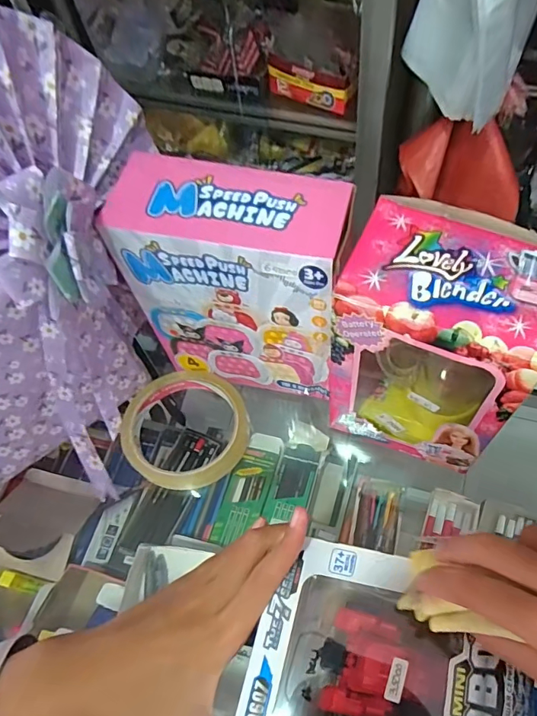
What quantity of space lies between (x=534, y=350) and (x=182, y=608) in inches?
8.80

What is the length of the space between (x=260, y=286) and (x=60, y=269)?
9.8 centimetres

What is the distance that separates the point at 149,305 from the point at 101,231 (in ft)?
0.182

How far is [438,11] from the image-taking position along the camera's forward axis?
2.531 ft

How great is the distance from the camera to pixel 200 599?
237 millimetres

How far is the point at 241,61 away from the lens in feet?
3.219

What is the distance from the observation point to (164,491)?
0.525 meters

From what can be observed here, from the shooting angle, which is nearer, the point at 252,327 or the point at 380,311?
the point at 380,311

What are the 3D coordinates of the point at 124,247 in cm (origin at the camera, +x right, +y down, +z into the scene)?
(-7.4, -5.4, 28.6)

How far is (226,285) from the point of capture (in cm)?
28.6

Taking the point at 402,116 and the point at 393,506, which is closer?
the point at 393,506

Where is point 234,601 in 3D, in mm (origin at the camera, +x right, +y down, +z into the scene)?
(-18, 134, 231)

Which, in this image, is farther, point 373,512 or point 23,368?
point 373,512

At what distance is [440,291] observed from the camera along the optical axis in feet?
0.735

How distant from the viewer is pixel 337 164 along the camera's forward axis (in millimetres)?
1139

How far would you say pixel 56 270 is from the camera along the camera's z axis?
253 millimetres

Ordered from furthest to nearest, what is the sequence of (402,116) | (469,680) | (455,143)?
(402,116), (455,143), (469,680)

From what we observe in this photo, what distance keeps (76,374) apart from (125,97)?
16.4cm

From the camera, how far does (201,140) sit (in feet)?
4.143

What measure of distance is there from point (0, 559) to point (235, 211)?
478 mm

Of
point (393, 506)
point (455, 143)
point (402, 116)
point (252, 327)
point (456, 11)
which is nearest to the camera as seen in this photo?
point (252, 327)

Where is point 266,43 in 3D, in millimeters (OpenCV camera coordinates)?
(16, -532, 970)

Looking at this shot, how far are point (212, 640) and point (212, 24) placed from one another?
1091 millimetres
